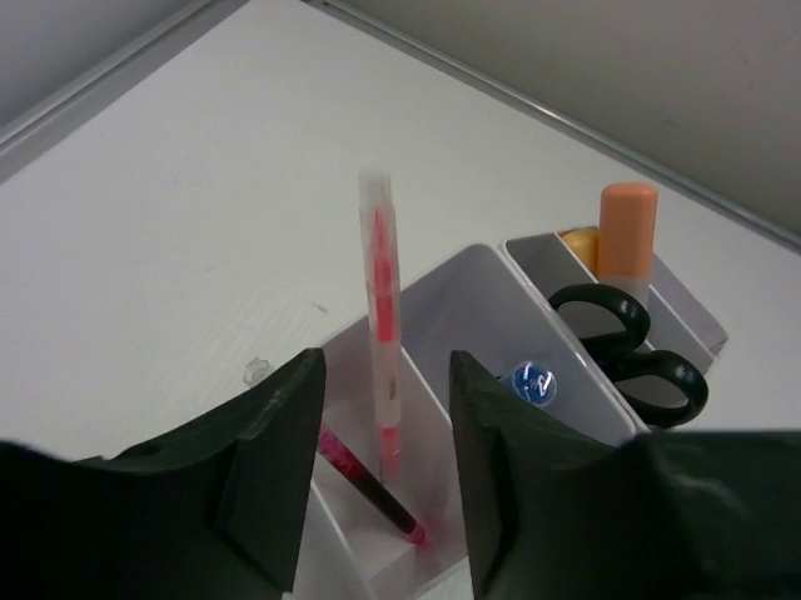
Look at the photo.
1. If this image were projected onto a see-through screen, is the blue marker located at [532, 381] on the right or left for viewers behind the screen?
left
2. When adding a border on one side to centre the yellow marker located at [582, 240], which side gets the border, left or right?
right
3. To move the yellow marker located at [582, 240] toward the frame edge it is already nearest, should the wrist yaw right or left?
left
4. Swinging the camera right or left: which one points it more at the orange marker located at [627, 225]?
right
